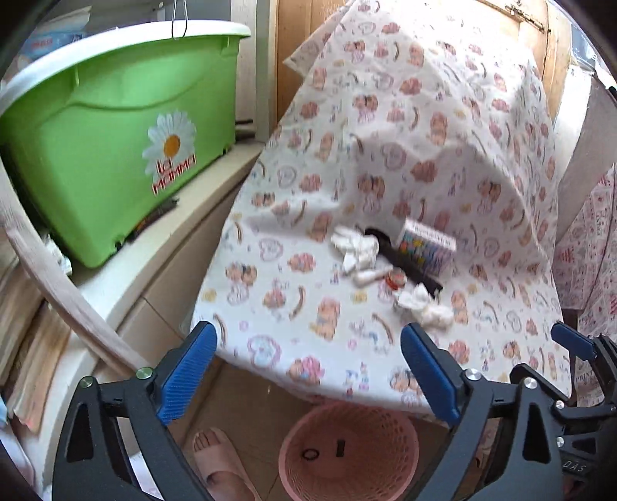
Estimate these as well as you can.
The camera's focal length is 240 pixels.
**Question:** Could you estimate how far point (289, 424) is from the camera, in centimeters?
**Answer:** Roughly 48.3 centimeters from the viewpoint.

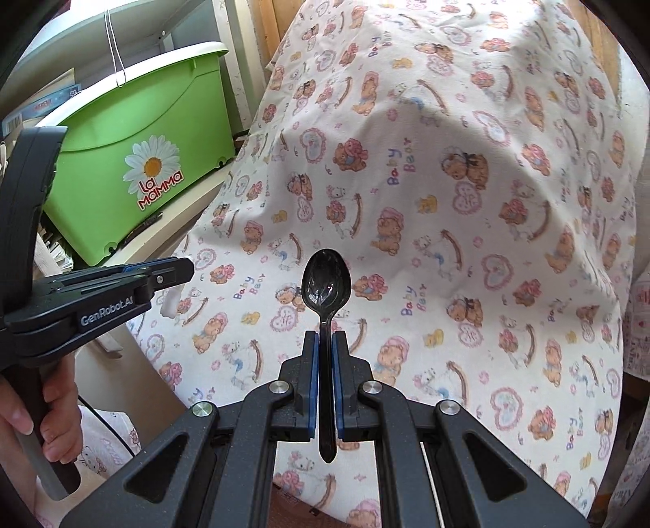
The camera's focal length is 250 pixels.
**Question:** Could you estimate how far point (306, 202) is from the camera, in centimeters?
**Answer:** Roughly 25.6 centimeters from the viewpoint.

